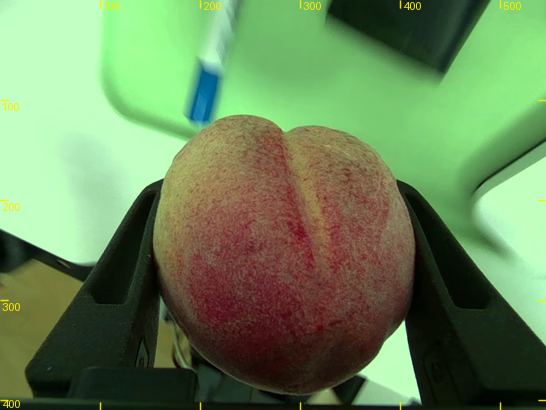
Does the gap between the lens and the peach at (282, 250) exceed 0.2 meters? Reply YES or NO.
NO
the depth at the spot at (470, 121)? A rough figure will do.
0.22 meters
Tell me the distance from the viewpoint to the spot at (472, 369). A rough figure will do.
0.07 meters
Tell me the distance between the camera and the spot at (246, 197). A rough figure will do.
0.08 meters
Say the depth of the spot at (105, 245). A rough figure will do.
0.33 meters
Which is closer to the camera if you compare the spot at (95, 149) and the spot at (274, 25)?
The spot at (274, 25)
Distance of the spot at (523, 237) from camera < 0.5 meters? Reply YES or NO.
YES
